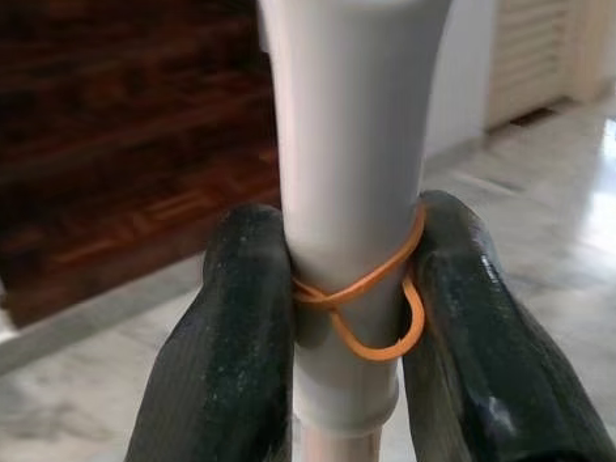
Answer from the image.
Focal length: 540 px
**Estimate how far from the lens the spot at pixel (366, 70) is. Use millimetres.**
60

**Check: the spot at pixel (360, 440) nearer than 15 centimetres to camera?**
Yes

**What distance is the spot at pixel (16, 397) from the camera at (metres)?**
1.024

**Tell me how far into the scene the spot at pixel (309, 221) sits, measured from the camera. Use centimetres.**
7.4

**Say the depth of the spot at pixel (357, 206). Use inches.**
2.8

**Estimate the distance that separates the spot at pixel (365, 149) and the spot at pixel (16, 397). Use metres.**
1.156

